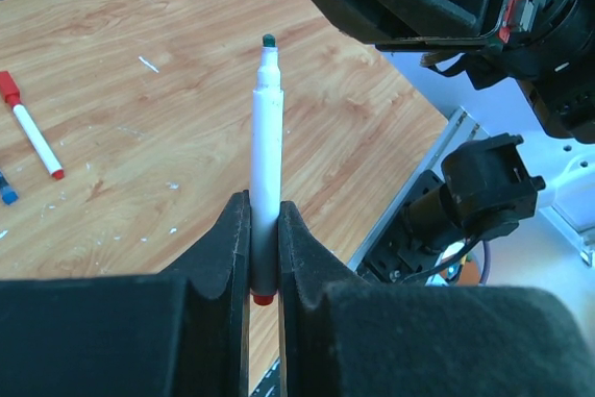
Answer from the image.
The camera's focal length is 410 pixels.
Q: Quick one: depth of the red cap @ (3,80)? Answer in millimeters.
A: The depth is 335 millimeters.
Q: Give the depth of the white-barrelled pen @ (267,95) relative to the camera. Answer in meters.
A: 0.112 meters.
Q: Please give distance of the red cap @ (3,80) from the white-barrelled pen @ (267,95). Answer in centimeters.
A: Looks like 31.6 centimeters.
